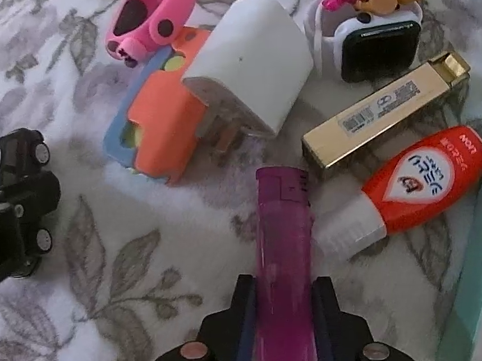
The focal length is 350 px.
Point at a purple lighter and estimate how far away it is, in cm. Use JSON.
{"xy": [284, 332], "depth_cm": 11.4}
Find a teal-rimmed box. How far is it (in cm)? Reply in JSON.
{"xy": [465, 319], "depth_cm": 10.4}
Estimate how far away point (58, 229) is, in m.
0.147
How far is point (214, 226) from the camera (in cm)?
14.0
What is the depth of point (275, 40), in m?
0.119
